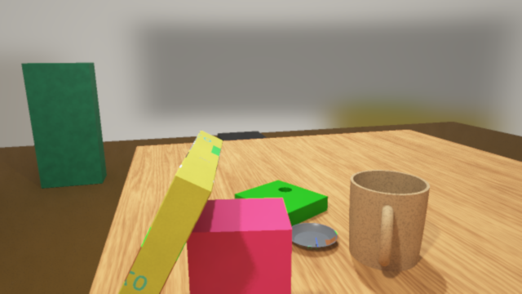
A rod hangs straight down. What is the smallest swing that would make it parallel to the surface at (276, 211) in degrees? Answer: ~90°.
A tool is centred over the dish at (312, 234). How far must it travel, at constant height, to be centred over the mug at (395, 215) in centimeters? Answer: ~7.5 cm.
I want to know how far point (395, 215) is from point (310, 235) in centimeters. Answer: ~11.2 cm.
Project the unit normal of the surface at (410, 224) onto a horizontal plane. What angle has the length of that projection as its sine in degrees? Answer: ~88°.
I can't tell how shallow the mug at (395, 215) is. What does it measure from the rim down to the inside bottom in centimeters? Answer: ~7.3 cm.
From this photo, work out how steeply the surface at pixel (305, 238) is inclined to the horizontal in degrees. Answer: ~0°.
